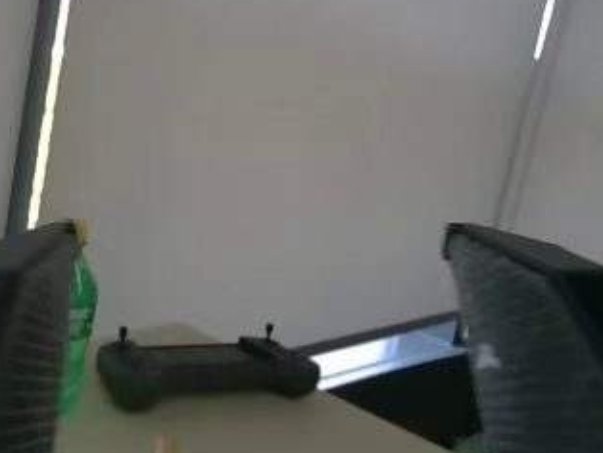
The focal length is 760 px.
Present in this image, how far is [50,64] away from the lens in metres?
0.89

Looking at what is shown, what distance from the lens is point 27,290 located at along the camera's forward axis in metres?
0.07

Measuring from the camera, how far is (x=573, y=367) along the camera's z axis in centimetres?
7.6

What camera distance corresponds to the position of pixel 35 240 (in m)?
0.09

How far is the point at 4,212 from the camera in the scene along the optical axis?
2.918 ft

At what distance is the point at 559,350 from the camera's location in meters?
0.08

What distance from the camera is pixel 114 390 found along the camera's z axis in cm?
65.1

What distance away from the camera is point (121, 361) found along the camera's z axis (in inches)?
26.41
